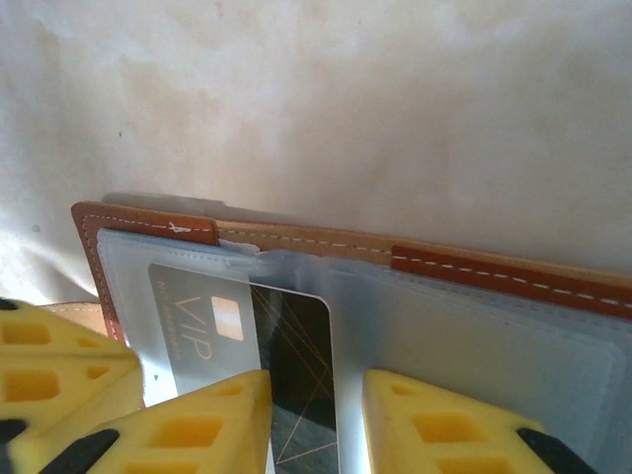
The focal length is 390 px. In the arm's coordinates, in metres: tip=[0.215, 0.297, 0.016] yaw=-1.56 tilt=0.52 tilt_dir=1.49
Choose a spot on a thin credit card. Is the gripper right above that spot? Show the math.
Thin credit card: at (227, 328)
Where the gripper would land: (319, 386)
Error right in the picture: about -0.027 m
Error up in the picture: about 0.008 m
Picture right, in the arm's axes = (cos(yaw), sin(yaw)) = (cos(-1.56), sin(-1.56)) = (0.011, -1.000)
Picture up, in the arm's axes = (-sin(yaw), cos(yaw)) = (1.000, 0.011)
Move = error right * picture right + error up * picture up = -0.027 * (0.011, -1.000) + 0.008 * (1.000, 0.011) = (0.008, 0.027) m
Target = tip + move = (0.215, 0.297) + (0.008, 0.027) = (0.223, 0.324) m
Distance to move = sqrt(0.008^2 + 0.027^2) = 0.028 m
Lined up (within 0.02 m)? 0.028 >= 0.02, so no
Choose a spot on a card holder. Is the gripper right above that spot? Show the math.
Card holder: at (549, 362)
Where the gripper would land: (319, 386)
Error right in the picture: about 0.044 m
Error up in the picture: about 0.023 m
Picture right, in the arm's axes = (cos(yaw), sin(yaw)) = (cos(-1.56), sin(-1.56)) = (0.011, -1.000)
Picture up, in the arm's axes = (-sin(yaw), cos(yaw)) = (1.000, 0.011)
Move = error right * picture right + error up * picture up = 0.044 * (0.011, -1.000) + 0.023 * (1.000, 0.011) = (0.023, -0.044) m
Target = tip + move = (0.215, 0.297) + (0.023, -0.044) = (0.238, 0.253) m
Distance to move = sqrt(0.023^2 + (-0.044)^2) = 0.050 m
Lined up (within 0.02 m)? 0.050 >= 0.02, so no
